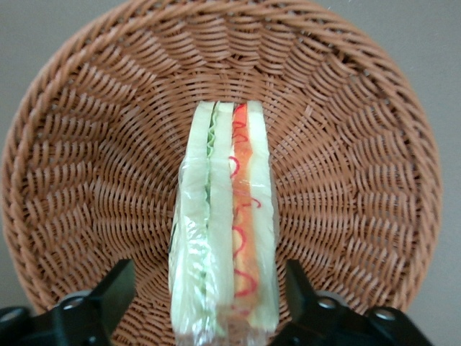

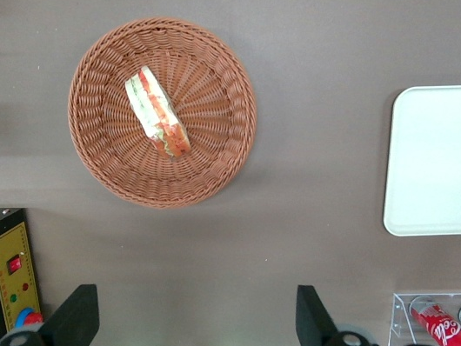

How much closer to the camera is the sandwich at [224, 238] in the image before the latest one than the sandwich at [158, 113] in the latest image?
33.6 centimetres.

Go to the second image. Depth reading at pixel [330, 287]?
65.3 centimetres.

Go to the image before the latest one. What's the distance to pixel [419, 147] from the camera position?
17.7 centimetres.

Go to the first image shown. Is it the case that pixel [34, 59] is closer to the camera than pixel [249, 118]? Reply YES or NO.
NO.

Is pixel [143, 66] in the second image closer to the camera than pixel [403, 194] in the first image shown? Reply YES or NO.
NO.

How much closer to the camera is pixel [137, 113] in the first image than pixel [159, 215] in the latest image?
40.4 centimetres.

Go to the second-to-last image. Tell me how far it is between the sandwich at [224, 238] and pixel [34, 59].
21.5 centimetres.

